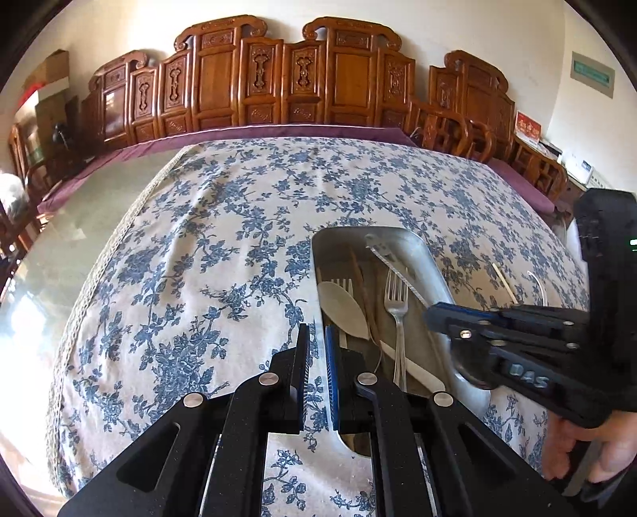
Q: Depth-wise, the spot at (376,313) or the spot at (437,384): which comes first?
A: the spot at (437,384)
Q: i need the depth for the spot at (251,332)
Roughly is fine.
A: around 22 cm
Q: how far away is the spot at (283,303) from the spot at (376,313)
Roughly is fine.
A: around 10 cm
